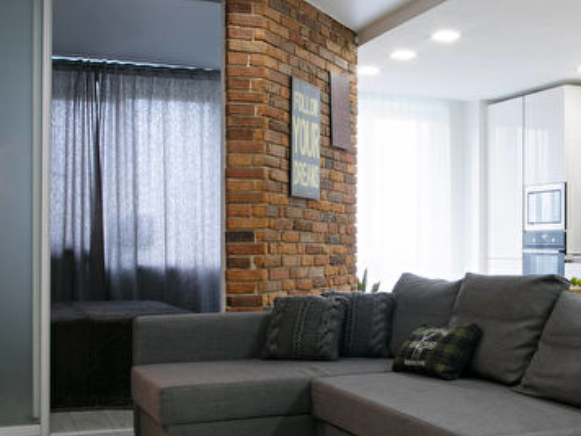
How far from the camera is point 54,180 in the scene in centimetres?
509

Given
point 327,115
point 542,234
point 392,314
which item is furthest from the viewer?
point 542,234

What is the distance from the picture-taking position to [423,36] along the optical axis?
595cm

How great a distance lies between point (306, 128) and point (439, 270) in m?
3.23

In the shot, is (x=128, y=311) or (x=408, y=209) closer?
(x=128, y=311)

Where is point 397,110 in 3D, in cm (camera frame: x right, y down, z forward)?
(100, -100, 825)

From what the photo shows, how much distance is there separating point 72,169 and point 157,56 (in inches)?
32.6

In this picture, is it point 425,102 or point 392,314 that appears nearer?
point 392,314

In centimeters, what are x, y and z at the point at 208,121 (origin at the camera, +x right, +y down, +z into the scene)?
(-48, -56, 534)

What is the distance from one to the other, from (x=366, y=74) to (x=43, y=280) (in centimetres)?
343

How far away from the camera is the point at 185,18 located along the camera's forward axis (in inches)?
212

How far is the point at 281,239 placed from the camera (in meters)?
5.35

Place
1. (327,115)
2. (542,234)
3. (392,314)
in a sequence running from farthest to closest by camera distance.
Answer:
1. (542,234)
2. (327,115)
3. (392,314)

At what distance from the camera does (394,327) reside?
448 centimetres

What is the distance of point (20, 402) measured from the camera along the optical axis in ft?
16.3

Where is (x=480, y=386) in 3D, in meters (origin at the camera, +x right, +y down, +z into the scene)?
(0.77, 0.68, 3.51)

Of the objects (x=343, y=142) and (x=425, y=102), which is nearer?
(x=343, y=142)

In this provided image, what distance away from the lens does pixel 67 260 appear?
5.08 m

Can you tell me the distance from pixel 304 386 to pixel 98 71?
2.34 m

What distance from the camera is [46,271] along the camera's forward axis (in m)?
4.99

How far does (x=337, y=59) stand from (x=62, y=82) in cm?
189

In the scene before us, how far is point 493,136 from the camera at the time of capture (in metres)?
8.08

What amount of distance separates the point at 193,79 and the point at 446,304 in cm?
216
